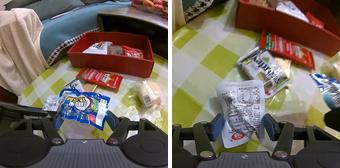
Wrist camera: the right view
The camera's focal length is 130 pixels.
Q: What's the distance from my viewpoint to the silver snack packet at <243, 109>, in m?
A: About 0.147 m.
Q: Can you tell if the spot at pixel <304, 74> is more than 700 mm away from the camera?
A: no
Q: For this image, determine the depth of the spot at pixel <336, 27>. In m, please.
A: 0.295 m.
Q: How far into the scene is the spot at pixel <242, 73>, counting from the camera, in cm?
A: It's roughly 22.8 cm from the lens.
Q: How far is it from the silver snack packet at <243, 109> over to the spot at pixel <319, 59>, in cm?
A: Around 25.6 cm, point to point.
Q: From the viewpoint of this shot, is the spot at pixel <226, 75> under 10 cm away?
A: no
